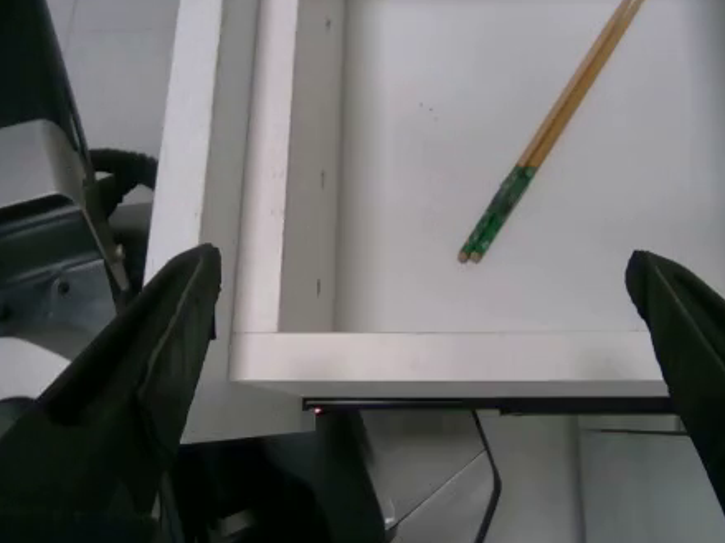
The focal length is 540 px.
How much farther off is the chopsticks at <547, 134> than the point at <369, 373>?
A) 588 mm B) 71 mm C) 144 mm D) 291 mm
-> C
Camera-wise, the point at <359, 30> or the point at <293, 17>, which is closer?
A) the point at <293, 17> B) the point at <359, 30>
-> A
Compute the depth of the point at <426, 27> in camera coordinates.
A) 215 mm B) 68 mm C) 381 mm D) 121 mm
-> C
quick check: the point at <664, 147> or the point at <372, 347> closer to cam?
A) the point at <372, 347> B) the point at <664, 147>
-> A
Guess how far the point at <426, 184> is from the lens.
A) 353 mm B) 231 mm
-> A
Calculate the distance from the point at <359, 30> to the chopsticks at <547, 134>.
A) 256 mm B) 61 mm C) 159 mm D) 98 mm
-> C
